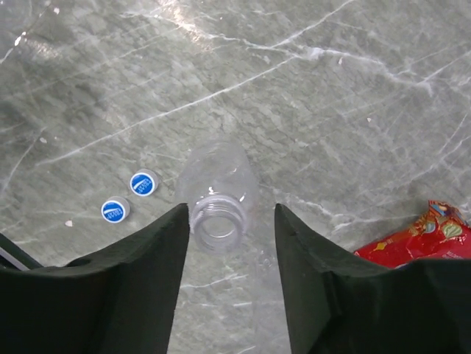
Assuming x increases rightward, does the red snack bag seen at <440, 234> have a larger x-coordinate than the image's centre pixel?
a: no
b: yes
b
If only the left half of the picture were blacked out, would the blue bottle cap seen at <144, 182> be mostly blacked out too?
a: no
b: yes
b
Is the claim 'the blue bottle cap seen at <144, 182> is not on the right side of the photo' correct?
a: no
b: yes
b
